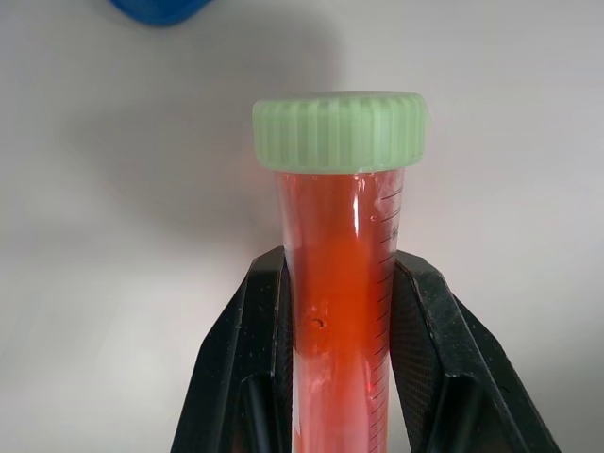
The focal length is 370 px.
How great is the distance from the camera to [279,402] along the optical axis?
0.06m

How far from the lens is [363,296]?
0.08m

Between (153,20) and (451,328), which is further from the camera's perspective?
(153,20)

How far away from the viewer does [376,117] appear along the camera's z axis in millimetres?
64

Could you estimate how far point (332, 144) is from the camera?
65 millimetres

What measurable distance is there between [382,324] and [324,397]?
0.92 inches

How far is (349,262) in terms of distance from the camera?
0.07 metres

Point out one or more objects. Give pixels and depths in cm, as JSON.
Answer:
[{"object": "red test tube", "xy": [340, 284], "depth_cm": 7.6}]

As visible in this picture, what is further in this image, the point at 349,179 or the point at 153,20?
the point at 153,20

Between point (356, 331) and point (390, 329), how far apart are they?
12 millimetres

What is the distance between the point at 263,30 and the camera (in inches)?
4.18

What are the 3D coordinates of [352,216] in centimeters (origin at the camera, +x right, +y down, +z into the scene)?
(0.9, -0.2, 7.2)

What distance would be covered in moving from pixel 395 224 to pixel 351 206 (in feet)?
0.05

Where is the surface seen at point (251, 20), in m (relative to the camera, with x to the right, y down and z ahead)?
(-0.015, -0.059, 0.105)

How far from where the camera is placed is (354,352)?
83 millimetres

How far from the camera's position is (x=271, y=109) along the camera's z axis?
0.07 meters
